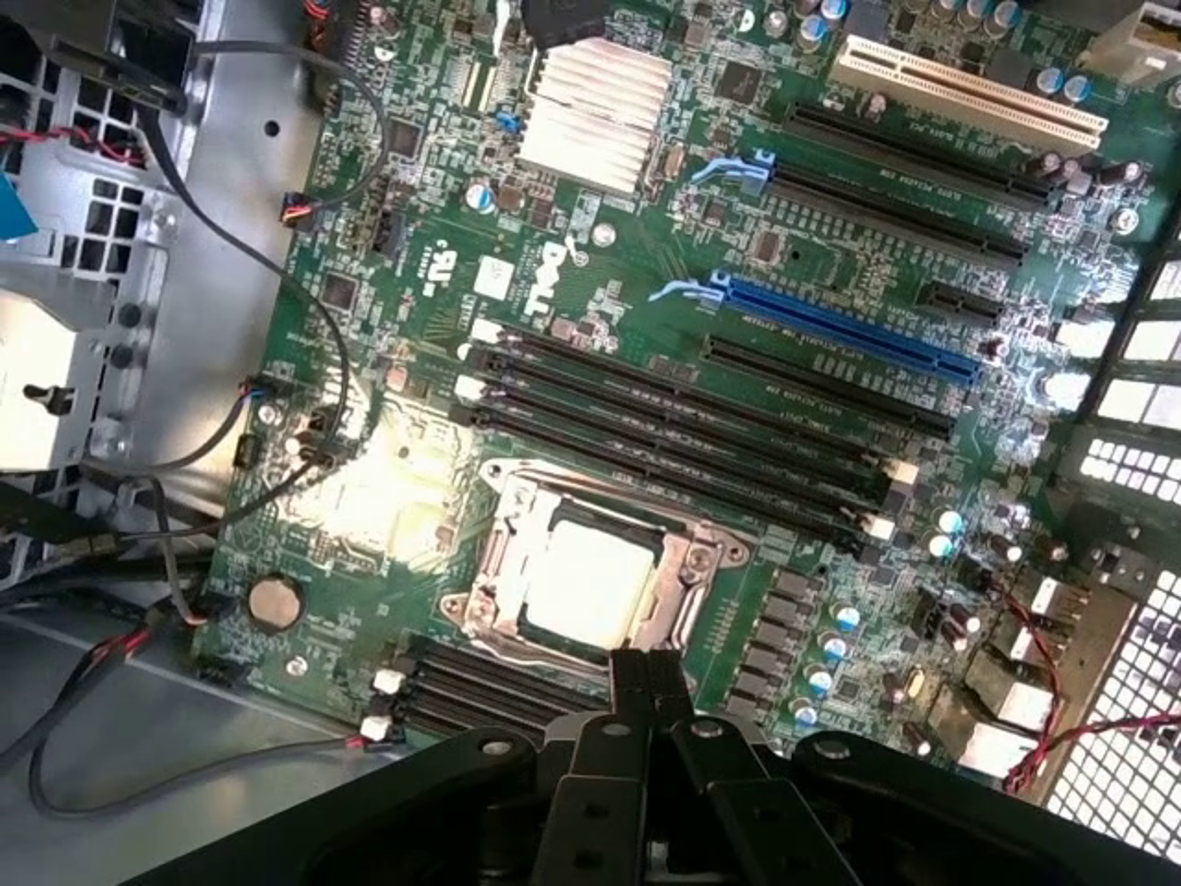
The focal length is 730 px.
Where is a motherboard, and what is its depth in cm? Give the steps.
Position in the image: (724, 299)
Endpoints: (320, 298), (1063, 442)
Span in the image = √((1063 - 320)² + (442 - 298)²) = 757 px
Physical span ≈ 26.8 cm
Distance = focal length × physical span / span in the image = 730 × 26.8 / 757 = 25.8 cm
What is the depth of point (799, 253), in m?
0.246
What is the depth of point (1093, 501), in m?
0.231
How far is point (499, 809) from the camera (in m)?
0.094
